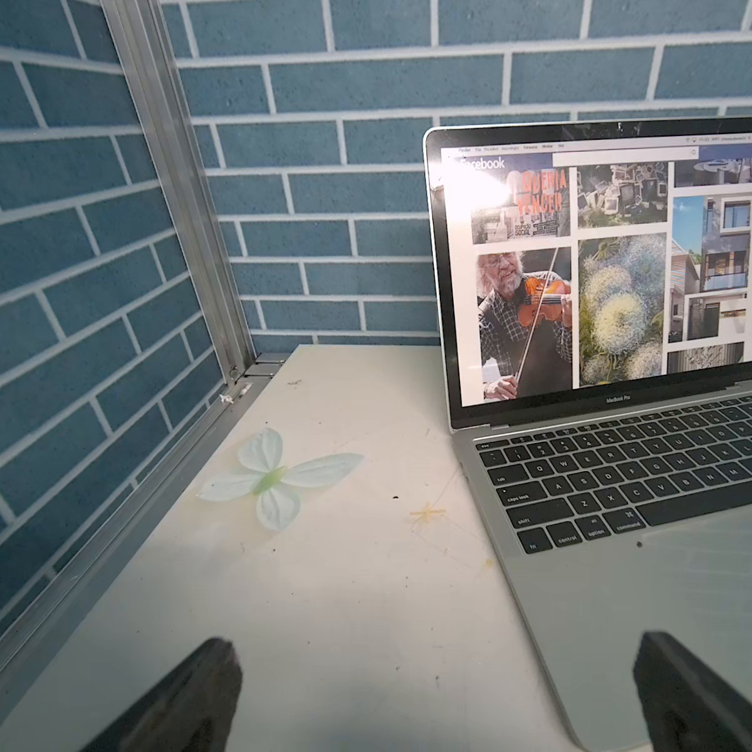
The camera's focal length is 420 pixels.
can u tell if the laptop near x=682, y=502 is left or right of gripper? Right.
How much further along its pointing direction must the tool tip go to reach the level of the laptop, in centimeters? 16 cm.
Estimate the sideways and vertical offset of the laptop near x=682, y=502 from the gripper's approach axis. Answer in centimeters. Right by 16 cm, down by 9 cm.
